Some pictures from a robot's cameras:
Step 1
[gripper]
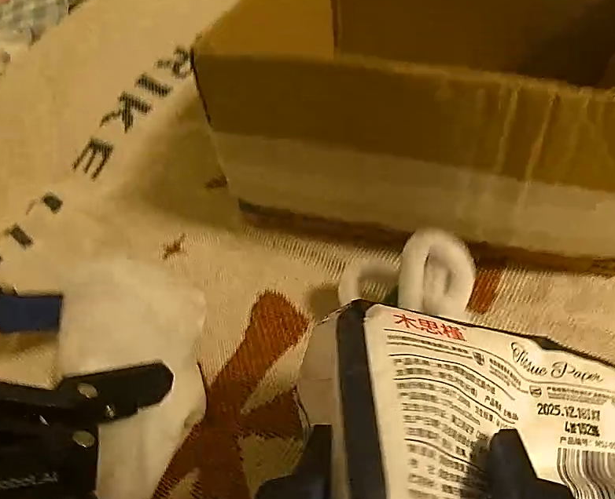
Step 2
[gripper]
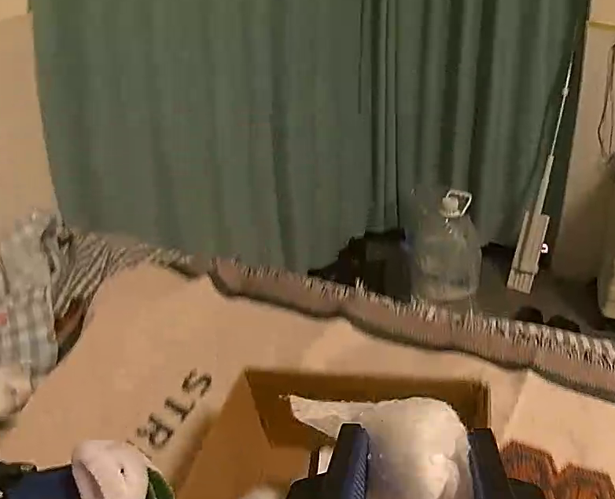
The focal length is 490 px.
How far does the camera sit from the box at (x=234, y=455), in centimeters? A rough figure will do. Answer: 40
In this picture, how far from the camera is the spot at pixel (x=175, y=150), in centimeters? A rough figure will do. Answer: 131
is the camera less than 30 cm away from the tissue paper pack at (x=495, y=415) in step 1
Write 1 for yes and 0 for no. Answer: 1
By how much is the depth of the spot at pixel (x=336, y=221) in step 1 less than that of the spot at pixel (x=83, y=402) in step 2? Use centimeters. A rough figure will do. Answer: 28
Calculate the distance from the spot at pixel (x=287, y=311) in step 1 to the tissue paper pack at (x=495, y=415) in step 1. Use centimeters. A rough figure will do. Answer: 14
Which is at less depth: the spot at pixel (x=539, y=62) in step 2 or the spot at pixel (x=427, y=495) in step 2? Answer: spot at pixel (x=427, y=495) in step 2
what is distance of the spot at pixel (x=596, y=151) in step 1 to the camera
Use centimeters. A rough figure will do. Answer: 16
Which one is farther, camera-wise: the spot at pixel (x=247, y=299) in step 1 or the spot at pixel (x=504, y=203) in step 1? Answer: spot at pixel (x=247, y=299) in step 1
